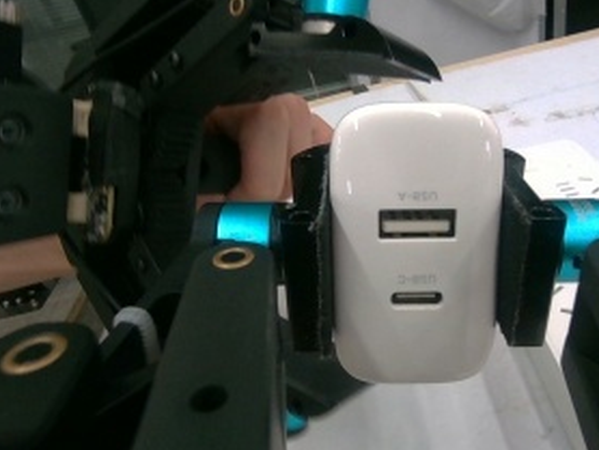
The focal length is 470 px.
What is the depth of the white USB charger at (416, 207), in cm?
9.8
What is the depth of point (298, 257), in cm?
8.5
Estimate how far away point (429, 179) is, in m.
0.092
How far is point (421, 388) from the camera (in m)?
0.221
